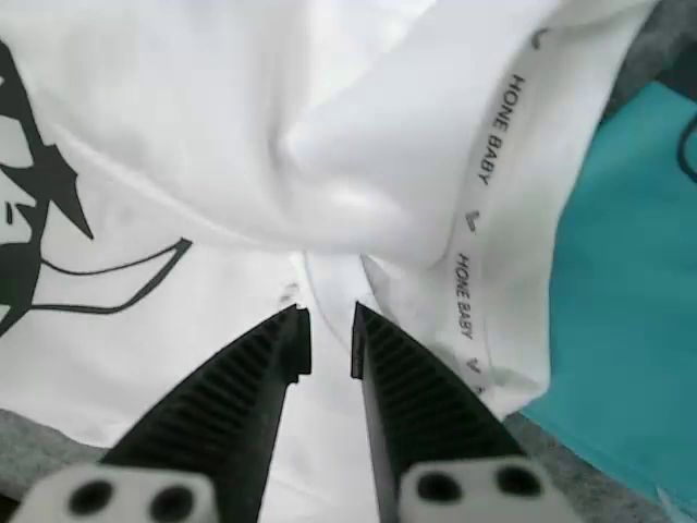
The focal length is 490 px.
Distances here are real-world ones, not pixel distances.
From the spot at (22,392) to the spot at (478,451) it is 8.0 inches.
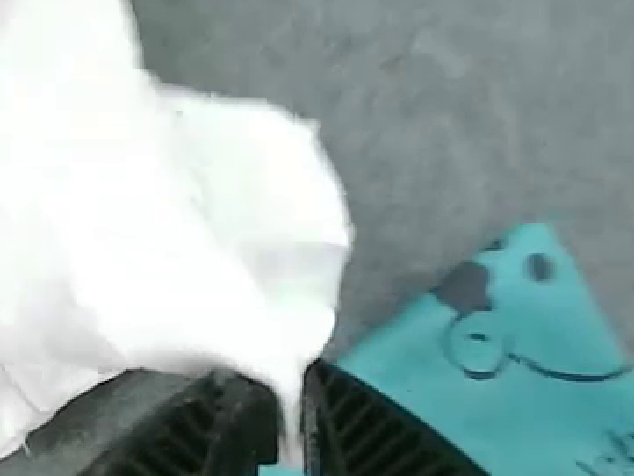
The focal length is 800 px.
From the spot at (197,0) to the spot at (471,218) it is 4.8 inches.
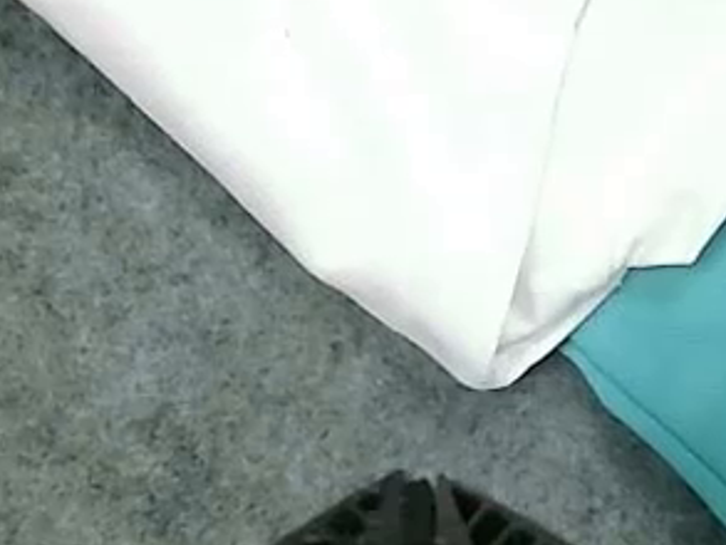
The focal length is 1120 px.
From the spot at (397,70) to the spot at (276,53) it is 0.9 inches.
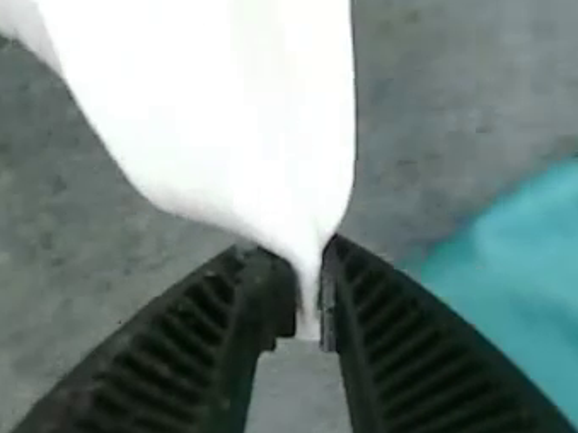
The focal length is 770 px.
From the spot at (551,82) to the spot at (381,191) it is 3.0 inches.
